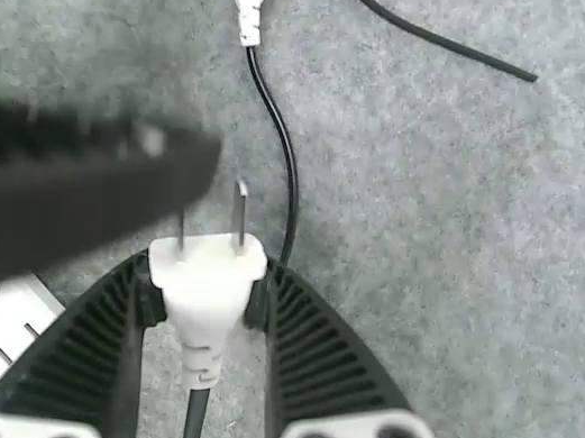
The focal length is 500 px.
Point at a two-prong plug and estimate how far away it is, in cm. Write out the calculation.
Location: (207, 274)
Opposite edges: (164, 302), (264, 273)
Size in pixels = sqrt((264 - 164)^2 + (302 - 273)^2) = 104 px
Physical size: about 2.2 cm
Depth = focal length * physical size / size in pixels = 500 * 2.2 / 104 = 10.6 cm
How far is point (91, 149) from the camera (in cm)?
6.0
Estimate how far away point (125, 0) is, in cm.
20.4
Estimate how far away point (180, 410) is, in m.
0.205
